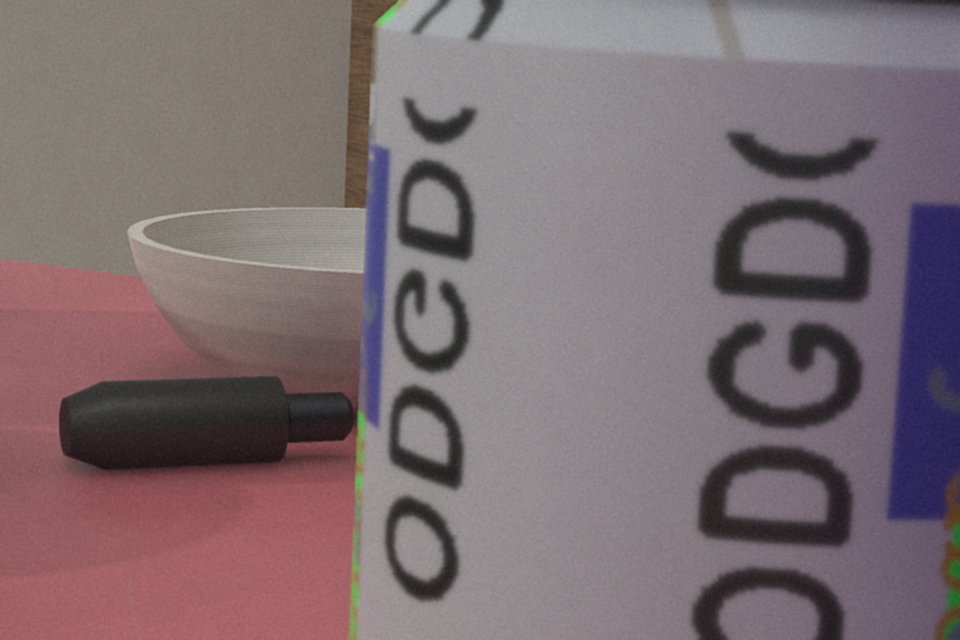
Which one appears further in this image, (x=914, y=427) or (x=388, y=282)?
(x=388, y=282)

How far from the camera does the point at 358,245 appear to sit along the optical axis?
52.2 cm

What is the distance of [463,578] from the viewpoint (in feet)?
0.692

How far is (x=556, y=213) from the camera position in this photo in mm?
200

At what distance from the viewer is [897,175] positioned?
0.629ft

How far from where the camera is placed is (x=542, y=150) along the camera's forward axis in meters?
0.200

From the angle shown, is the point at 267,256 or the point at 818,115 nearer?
the point at 818,115

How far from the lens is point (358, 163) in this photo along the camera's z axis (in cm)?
433.6

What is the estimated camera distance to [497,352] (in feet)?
0.674

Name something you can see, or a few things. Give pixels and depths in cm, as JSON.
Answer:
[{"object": "plug", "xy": [196, 421], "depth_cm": 40.4}]

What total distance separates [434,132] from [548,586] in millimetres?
43

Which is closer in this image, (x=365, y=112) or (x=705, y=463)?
(x=705, y=463)

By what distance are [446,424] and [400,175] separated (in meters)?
0.024

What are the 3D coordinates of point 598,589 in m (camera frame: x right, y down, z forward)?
(0.011, 0.024, 0.202)

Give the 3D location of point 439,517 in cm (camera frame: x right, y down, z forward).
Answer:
(-0.4, 1.9, 21.3)

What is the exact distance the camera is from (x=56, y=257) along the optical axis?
3993 mm
